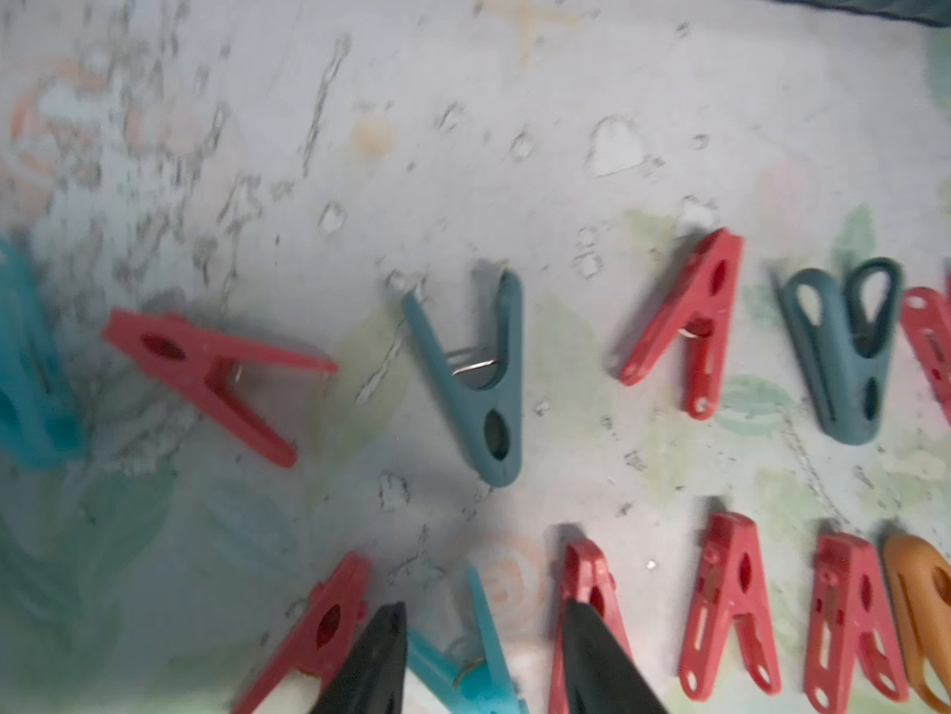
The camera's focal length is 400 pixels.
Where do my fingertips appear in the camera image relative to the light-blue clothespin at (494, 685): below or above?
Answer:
above
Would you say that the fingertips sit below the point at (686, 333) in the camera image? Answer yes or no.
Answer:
yes
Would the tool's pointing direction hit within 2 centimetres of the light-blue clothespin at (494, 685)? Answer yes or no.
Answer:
no
